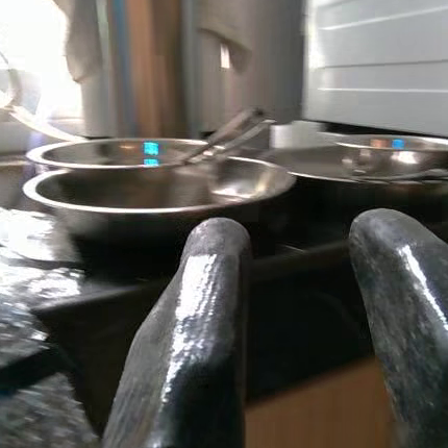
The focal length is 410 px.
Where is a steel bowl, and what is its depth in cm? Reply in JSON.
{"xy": [187, 196], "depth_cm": 29.6}
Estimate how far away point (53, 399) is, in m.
0.164
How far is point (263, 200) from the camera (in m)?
0.236
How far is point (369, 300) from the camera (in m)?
0.086
